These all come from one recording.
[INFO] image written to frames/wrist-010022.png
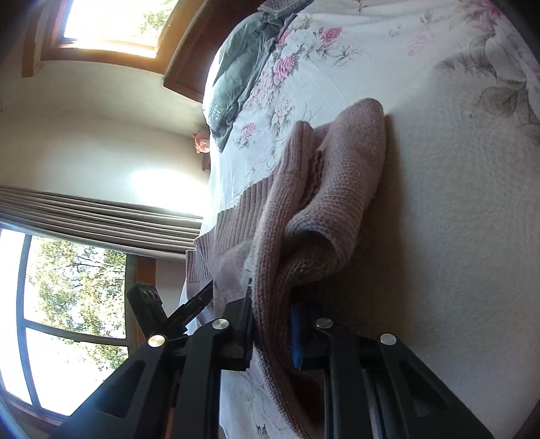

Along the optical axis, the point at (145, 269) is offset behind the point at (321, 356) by 1155 millimeters.
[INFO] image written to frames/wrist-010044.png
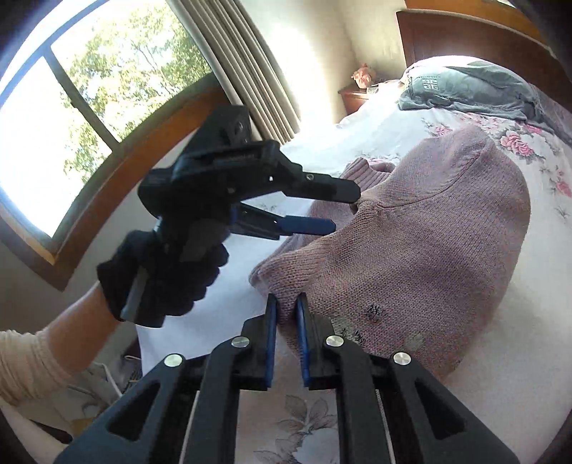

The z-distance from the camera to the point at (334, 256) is 153 millimeters.
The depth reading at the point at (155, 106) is 815 millimeters.
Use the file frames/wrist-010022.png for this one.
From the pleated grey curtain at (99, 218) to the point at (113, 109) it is 1175 millimeters.
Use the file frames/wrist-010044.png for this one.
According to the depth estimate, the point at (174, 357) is 67 millimeters from the camera.
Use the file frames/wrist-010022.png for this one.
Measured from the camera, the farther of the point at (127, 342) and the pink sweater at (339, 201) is the point at (127, 342).
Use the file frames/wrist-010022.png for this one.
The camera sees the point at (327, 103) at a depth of 432 millimeters.
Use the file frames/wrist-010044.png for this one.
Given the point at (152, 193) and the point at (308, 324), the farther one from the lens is the point at (152, 193).
